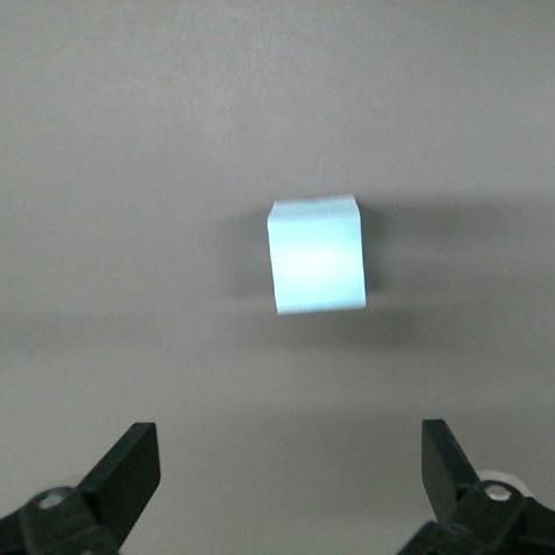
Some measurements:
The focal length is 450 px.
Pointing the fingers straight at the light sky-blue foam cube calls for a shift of 0.7 cm to the right and 8.0 cm up.
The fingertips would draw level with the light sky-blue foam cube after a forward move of 11.8 cm.
